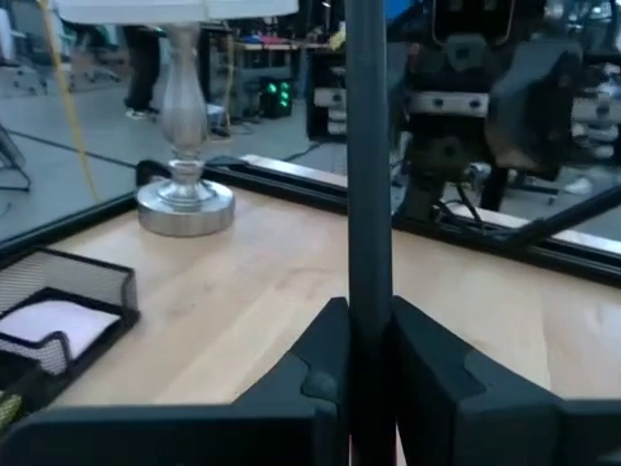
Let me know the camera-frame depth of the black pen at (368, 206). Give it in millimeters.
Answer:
93 millimeters.
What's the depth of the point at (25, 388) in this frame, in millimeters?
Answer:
271 millimeters.
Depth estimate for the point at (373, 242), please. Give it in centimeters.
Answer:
9 centimeters.
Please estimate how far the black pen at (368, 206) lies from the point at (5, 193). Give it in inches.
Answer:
127 inches.
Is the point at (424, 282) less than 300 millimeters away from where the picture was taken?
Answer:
No.
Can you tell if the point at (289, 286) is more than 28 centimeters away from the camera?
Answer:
Yes.
